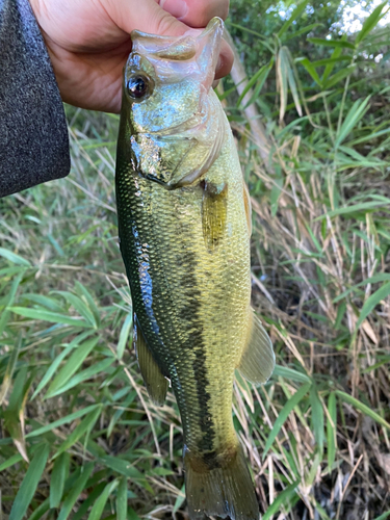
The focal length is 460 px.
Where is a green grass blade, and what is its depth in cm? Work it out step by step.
Pixel: (48, 316)
Opposite edges: (9, 308), (91, 326)
Apparent size = √((91 − 9)² + (326 − 308)²) = 84 px
True size ≈ 9.0 cm
Distance = focal length × true size ÷ apparent size = 460 × 9.0 ÷ 84 = 49.3 cm
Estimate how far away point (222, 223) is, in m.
0.360
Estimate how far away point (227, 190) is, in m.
0.365
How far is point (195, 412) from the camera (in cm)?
38.8
